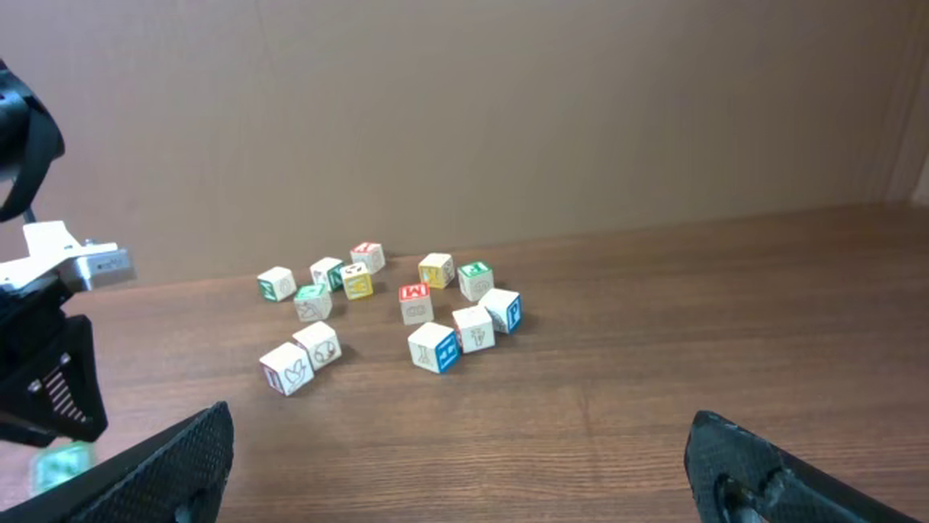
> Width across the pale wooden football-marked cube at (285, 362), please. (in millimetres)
I'd say 38 millimetres.
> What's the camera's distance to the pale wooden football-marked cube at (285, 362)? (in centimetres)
41 centimetres.
